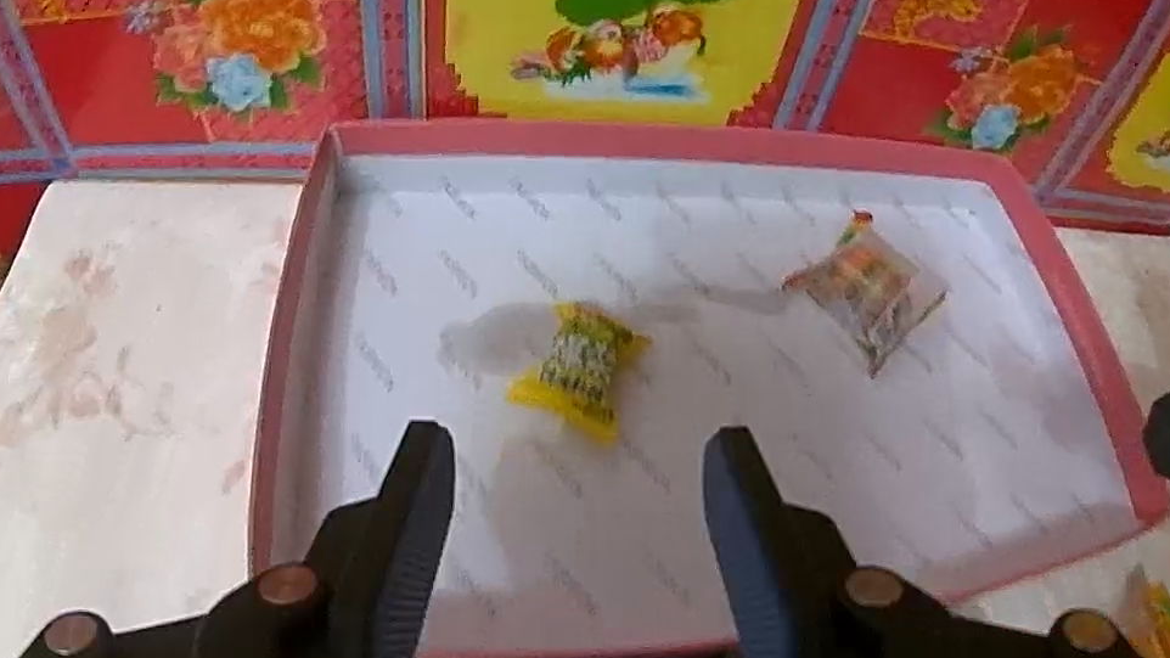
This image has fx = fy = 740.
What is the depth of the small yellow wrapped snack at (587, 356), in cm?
22.3
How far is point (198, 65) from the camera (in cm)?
22.8
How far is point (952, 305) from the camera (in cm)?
26.6
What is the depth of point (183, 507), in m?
0.185
